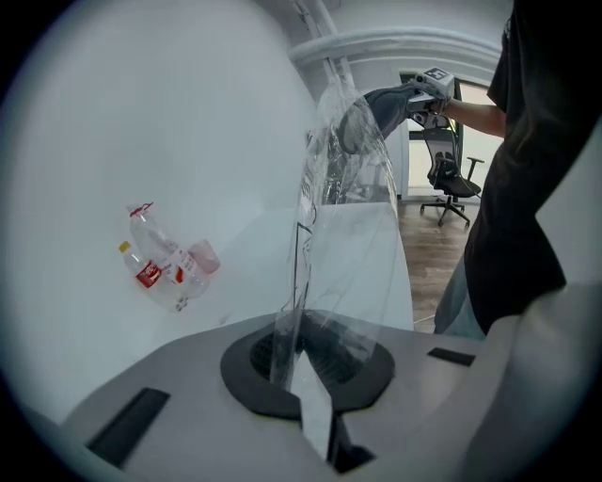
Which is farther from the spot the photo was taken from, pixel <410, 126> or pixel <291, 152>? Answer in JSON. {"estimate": "pixel <410, 126>"}
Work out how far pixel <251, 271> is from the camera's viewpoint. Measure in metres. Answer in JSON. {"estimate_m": 0.40}
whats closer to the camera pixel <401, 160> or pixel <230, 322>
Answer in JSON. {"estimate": "pixel <230, 322>"}
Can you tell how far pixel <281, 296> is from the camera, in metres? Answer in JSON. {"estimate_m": 0.31}
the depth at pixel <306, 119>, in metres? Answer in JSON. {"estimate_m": 1.19}
